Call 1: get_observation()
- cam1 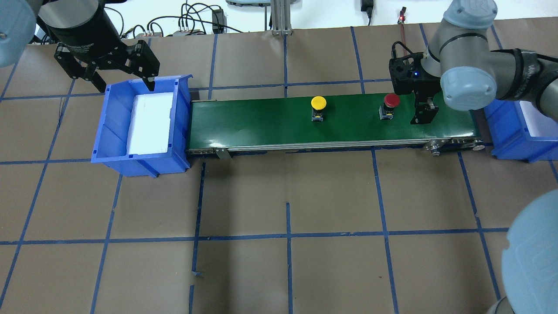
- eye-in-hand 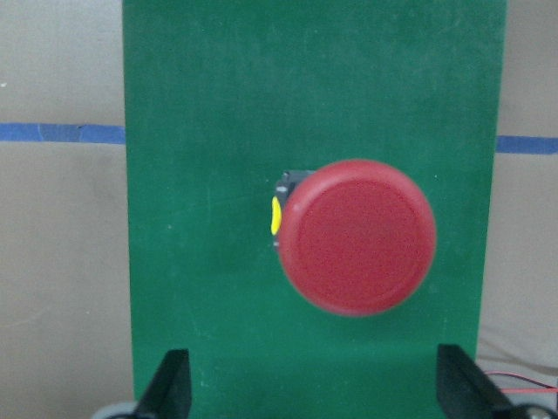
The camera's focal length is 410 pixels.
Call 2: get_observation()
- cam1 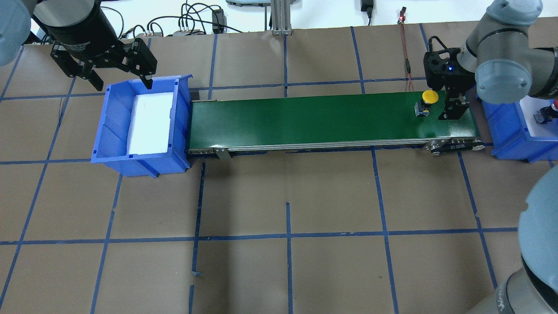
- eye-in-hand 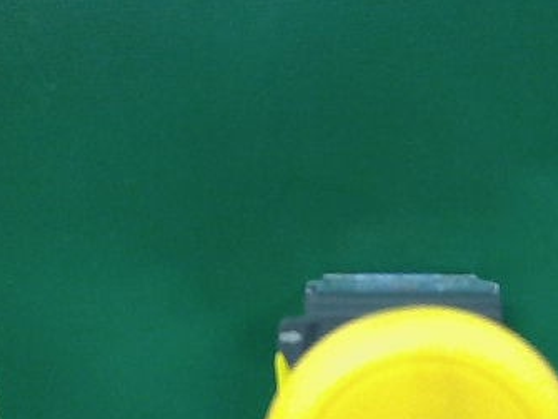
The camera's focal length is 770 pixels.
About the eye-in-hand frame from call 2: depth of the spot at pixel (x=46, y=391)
Somewhere near 16.5 cm.

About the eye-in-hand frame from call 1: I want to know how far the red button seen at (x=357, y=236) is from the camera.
I'd estimate 13.8 cm.

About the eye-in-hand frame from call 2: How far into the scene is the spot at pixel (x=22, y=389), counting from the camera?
Somewhere near 16.5 cm.

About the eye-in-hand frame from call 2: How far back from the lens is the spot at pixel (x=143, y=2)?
It's 15.9 cm away.

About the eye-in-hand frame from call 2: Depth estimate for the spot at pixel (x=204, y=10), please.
Depth: 15.9 cm.

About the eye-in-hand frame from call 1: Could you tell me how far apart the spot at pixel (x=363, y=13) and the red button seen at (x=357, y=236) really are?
The distance is about 8.9 cm.

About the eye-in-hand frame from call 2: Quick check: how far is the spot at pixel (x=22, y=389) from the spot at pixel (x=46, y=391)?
Roughly 0.5 cm in a straight line.

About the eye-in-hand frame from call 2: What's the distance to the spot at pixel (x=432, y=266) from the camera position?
Roughly 15.8 cm.

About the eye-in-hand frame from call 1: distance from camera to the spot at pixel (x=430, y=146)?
16.6 cm from the camera.

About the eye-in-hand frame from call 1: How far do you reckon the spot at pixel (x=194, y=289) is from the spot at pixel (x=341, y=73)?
10.7 cm

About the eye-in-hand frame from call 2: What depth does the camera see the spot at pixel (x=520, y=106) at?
Its depth is about 15.4 cm.

